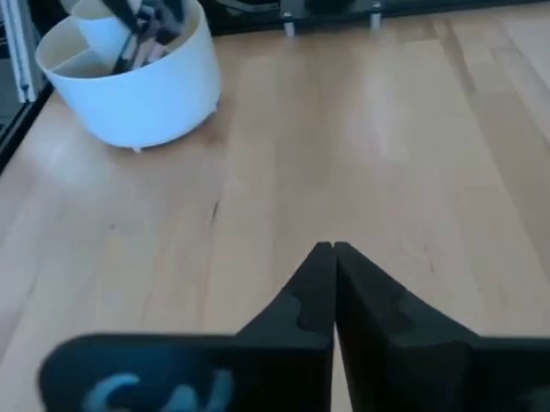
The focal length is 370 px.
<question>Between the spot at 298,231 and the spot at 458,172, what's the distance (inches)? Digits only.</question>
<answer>5.8</answer>
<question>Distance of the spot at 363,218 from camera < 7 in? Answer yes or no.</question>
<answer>no</answer>
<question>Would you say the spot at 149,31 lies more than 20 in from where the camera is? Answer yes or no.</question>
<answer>no</answer>
